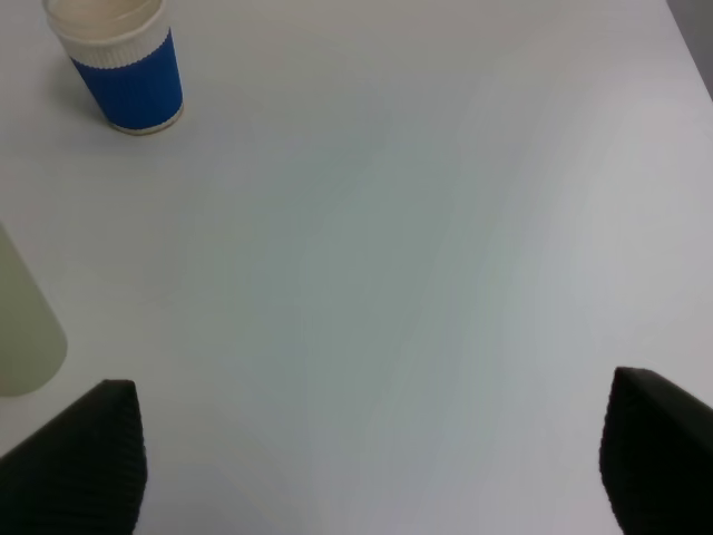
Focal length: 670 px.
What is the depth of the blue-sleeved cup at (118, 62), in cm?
42.0
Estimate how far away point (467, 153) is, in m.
0.472
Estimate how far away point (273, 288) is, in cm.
40.9
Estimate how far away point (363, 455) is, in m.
0.346
